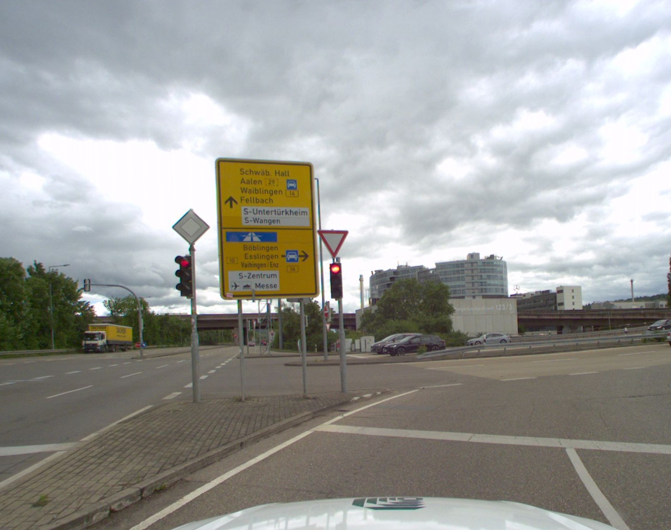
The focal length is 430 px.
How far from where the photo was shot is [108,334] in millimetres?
65691

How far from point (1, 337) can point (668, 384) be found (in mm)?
54929

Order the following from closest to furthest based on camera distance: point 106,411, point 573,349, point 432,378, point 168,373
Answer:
point 106,411 < point 432,378 < point 168,373 < point 573,349

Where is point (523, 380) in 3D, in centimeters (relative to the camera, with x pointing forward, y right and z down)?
(1249, 585, 350)

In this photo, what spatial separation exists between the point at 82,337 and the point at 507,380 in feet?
235

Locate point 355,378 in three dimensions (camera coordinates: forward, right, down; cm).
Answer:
(1576, 79, 416)

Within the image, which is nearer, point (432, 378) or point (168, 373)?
point (432, 378)

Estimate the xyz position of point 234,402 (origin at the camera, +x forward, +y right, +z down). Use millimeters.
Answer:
(9522, -2197, 3017)

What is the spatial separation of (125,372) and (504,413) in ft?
63.3

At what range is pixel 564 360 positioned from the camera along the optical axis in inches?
784

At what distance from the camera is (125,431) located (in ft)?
21.5

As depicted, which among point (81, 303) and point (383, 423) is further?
point (81, 303)

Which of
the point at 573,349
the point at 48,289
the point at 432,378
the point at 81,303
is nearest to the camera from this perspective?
the point at 432,378

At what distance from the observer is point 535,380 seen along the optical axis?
1268cm

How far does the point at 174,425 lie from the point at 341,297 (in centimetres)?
523

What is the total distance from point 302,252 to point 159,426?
17.0ft

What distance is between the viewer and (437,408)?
323 inches

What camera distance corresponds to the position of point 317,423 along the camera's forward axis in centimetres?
718

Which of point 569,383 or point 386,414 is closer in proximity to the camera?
point 386,414

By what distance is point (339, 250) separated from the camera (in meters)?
11.6

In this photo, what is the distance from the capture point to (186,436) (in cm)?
612

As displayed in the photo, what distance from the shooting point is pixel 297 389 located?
42.4 feet

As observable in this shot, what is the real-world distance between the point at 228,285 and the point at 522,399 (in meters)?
7.21
